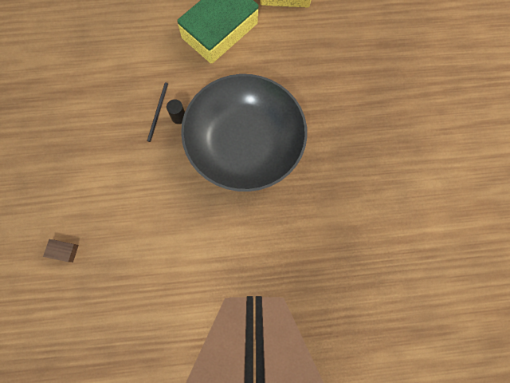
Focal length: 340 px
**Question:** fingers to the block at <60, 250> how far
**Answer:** 341 mm

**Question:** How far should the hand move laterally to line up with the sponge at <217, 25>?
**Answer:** left by 46 mm

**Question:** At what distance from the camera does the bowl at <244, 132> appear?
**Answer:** 430 mm

